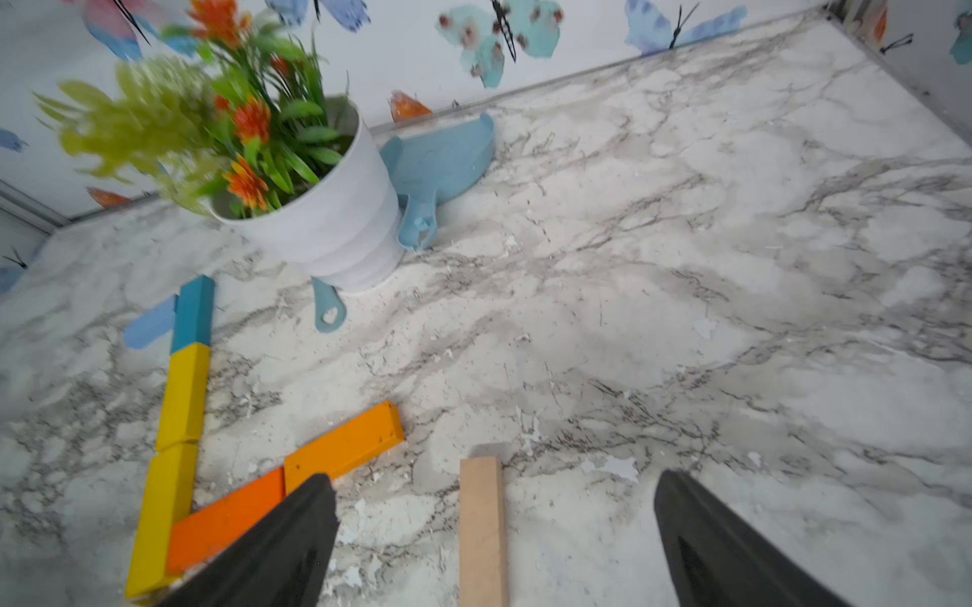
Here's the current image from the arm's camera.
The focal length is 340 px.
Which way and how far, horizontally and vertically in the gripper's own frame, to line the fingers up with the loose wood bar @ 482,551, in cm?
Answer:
left 0.5 cm, down 11.9 cm
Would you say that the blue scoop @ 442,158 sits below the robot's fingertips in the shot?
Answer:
nope
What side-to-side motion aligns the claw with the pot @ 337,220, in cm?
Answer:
left 11.1 cm
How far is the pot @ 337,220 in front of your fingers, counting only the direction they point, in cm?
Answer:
approx. 18.2 cm
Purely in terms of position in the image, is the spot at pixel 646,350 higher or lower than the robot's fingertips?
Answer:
higher
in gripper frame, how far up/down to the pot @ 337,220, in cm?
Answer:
up 2.7 cm
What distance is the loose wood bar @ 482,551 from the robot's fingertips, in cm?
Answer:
approx. 13.0 cm
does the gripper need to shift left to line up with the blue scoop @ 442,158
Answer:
yep
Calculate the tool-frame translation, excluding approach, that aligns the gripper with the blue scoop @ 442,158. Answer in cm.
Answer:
left 5.6 cm, up 5.1 cm
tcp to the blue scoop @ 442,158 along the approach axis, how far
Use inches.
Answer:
approx. 14.0 in
